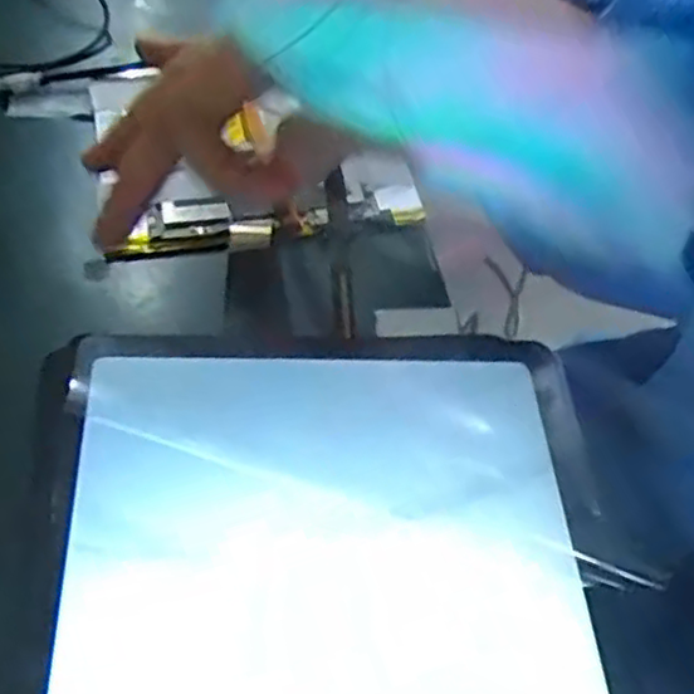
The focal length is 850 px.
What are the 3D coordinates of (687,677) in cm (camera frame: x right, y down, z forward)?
(8.4, 8.2, 21.2)

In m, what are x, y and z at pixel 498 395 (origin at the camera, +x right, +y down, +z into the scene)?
(0.048, 0.016, 0.276)

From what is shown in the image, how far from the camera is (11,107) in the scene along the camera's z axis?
0.38m

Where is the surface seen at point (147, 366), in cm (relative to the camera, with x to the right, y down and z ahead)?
(-6.2, 0.6, 26.0)

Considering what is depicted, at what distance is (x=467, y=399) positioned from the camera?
0.28m

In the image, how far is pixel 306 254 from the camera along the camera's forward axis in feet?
1.02

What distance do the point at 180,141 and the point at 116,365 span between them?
7.0cm

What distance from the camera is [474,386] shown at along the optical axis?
275 mm

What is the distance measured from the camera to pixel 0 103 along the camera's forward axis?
382 millimetres

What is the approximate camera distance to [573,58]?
290 mm

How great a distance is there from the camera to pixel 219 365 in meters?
0.26

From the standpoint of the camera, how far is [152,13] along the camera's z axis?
1.491 ft

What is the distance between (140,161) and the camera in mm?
244

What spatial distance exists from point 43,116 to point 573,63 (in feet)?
0.75

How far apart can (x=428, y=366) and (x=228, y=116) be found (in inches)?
3.82
